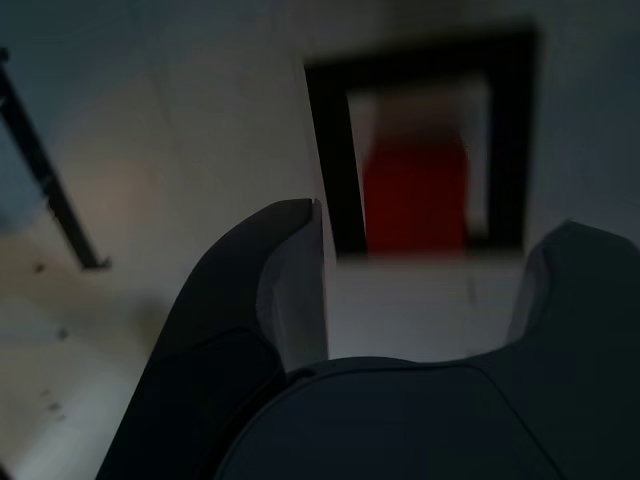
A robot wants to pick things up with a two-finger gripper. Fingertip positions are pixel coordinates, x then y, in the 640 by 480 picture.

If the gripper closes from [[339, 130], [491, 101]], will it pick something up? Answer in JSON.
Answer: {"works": false, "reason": "slips"}

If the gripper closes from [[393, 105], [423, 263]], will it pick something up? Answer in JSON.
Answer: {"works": true}

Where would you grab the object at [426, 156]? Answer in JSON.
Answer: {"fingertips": [[347, 196], [487, 189]]}

